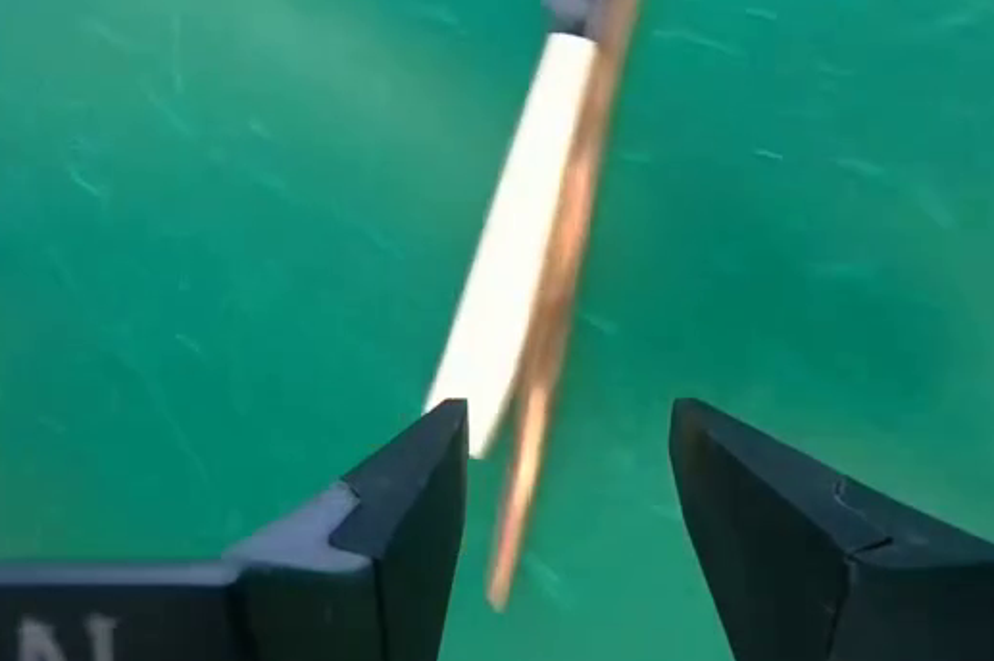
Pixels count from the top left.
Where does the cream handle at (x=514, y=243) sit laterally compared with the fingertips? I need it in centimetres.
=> Left: 1.4 centimetres.
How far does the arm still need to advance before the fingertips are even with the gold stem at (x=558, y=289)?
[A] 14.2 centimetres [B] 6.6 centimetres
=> [B] 6.6 centimetres
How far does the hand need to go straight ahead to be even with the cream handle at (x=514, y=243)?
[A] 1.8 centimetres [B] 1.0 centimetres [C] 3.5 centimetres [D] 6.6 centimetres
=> [D] 6.6 centimetres
